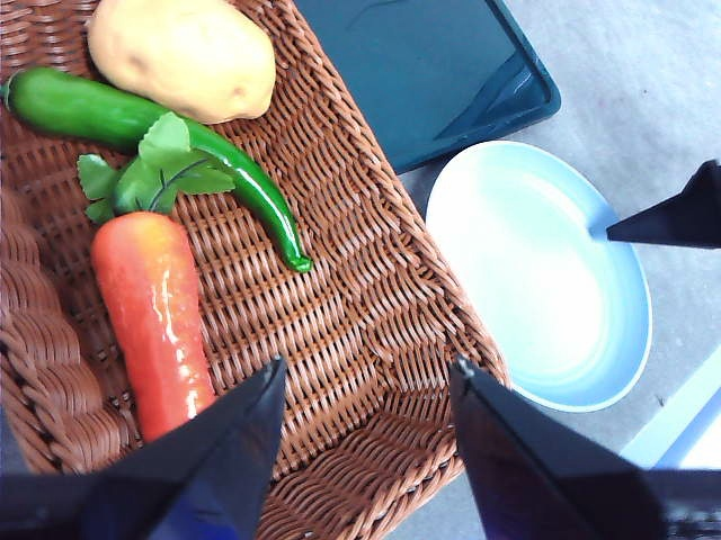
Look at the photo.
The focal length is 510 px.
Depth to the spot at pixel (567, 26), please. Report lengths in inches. approx. 20.9 in
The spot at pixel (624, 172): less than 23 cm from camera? no
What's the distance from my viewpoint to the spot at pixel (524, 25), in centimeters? approx. 49.6 cm
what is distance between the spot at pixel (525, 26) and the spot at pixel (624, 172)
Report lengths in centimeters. approx. 17.0 cm
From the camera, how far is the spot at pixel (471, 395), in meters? approx. 0.095 m
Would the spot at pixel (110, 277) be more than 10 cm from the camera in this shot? yes
